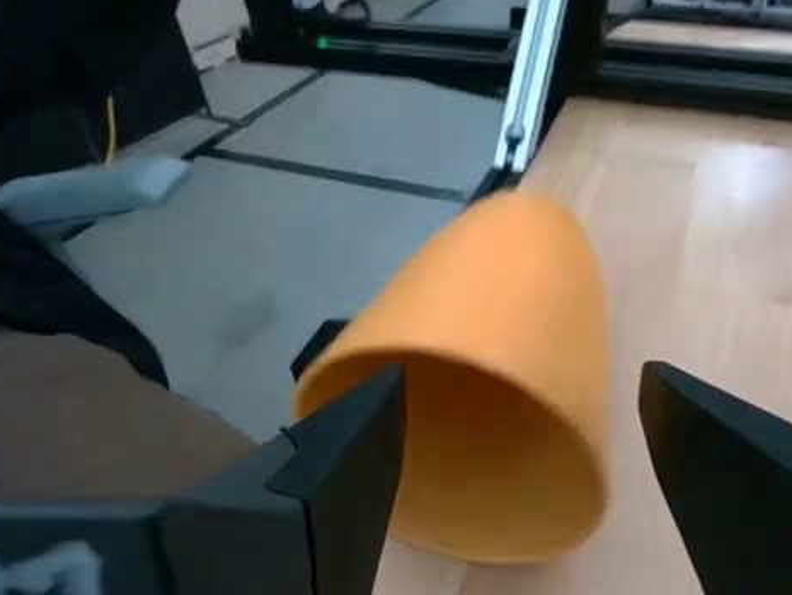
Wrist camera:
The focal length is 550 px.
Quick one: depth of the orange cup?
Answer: 0.121 meters
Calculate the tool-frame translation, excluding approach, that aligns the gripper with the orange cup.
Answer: 0.007 meters to the left, 0.008 meters up
